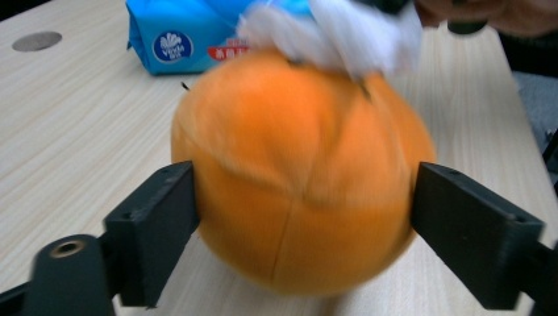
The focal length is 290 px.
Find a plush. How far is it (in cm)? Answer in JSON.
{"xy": [303, 140], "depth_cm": 7.9}
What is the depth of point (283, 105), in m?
0.082
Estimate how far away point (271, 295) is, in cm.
15.2
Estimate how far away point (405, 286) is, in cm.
15.5
